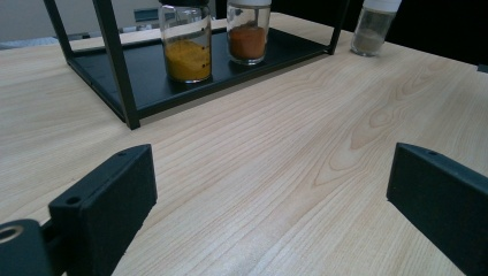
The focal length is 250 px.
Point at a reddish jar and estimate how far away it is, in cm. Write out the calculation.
Location: (248, 31)
Edges: (227, 32), (267, 32)
Span in pixels = 267 - 227 = 40 px
Physical span ≈ 5.8 cm
Depth = focal length * physical span / span in pixels = 250 * 5.8 / 40 = 36.2 cm
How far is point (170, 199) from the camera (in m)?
0.19
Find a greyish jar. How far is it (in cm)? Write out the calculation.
Location: (374, 27)
Edges: (358, 20), (388, 30)
Span in pixels = sqrt((388 - 358)^2 + (30 - 20)^2) = 32 px
Physical span ≈ 5.4 cm
Depth = focal length * physical span / span in pixels = 250 * 5.4 / 32 = 42.2 cm
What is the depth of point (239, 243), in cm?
16.6
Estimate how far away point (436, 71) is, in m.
0.45
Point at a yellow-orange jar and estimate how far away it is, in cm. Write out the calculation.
Location: (183, 44)
Edges: (162, 41), (210, 41)
Span in pixels = 210 - 162 = 48 px
Physical span ≈ 5.6 cm
Depth = focal length * physical span / span in pixels = 250 * 5.6 / 48 = 29.2 cm
